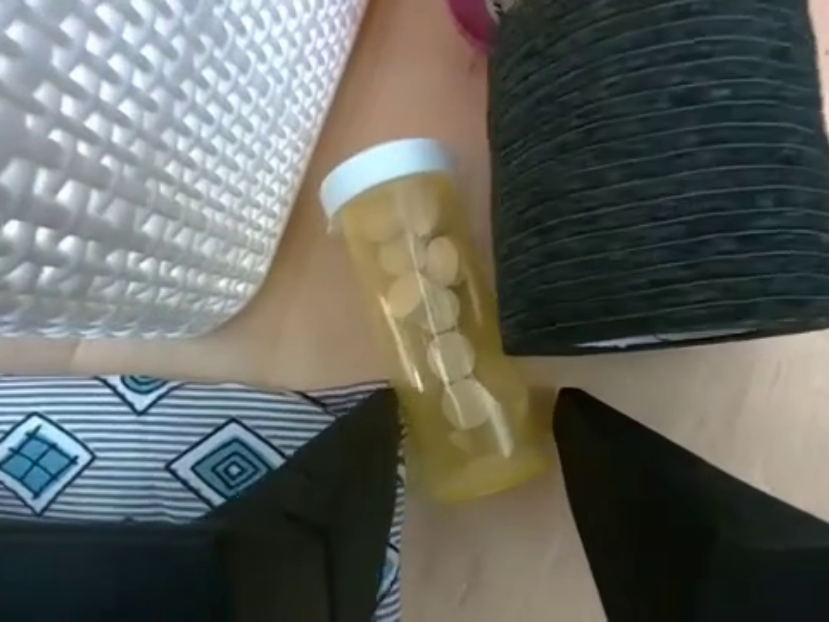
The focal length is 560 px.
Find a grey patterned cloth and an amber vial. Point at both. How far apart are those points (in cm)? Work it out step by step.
Grey patterned cloth: pixel (73, 439), depth: about 11.9 cm
Amber vial: pixel (432, 320), depth: about 10.6 cm
Difference in the image plane: about 8.1 cm
Depth difference = 11.9 - 10.6 = 1.3 cm
Total distance = sqrt(difference in the image plane^2 + depth difference^2) = sqrt(8.1^2 + 1.3^2) = 8.2 cm
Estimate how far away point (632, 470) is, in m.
0.075
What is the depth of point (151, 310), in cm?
9.7
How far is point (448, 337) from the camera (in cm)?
10.6
